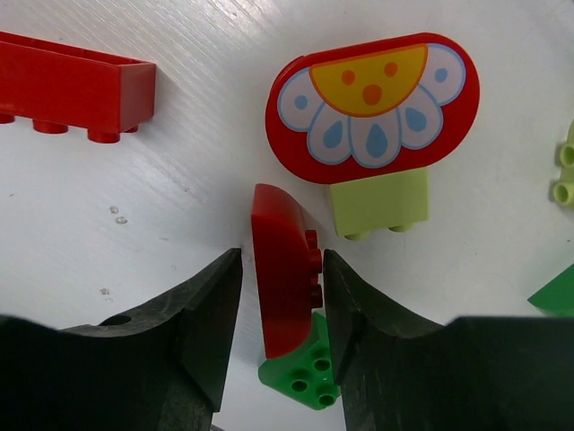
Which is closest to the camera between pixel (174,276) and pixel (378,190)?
Pixel (378,190) is closest.
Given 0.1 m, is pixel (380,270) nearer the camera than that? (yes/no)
No.
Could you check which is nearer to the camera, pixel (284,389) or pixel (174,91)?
It looks like pixel (174,91) is nearer.
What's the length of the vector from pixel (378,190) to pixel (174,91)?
My estimate is 0.081 m.
